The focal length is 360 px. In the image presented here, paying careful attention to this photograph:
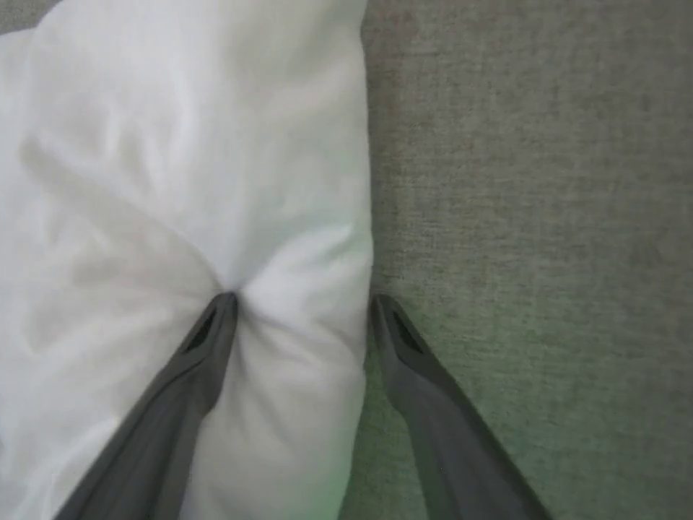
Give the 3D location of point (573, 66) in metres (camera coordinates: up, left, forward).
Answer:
(0.049, -0.057, 0.095)

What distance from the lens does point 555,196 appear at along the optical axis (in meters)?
0.097

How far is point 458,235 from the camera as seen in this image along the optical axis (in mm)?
102

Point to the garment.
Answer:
(133, 181)

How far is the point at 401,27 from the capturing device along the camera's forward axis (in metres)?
0.104

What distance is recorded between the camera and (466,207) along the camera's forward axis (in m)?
0.101

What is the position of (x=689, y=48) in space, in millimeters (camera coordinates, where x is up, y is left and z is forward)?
(53, -85, 92)

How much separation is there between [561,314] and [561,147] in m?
0.043

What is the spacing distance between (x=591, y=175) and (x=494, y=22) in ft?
0.157

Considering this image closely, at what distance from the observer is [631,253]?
93mm

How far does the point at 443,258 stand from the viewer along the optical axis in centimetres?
10.2

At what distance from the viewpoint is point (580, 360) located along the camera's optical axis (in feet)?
0.311

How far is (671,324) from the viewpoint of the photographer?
0.299 ft

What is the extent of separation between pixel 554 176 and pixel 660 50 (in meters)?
0.040
